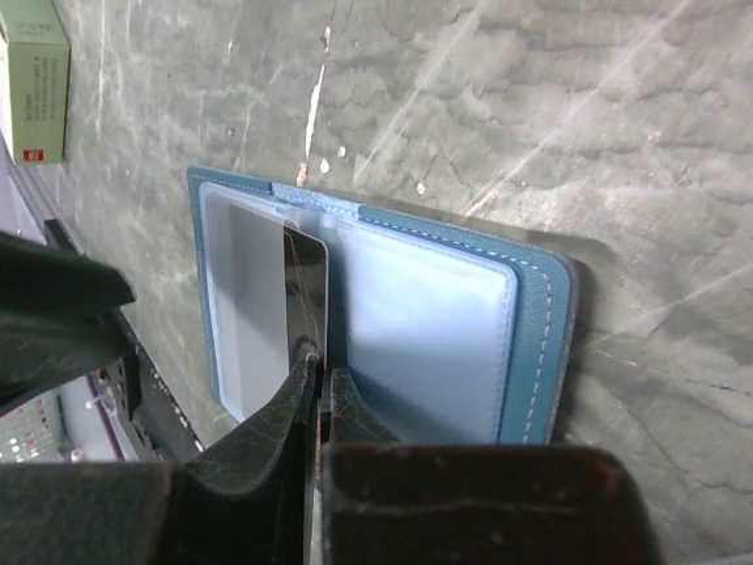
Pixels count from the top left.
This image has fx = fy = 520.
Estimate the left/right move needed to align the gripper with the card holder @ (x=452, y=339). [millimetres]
Estimate: 27 millimetres to the right.
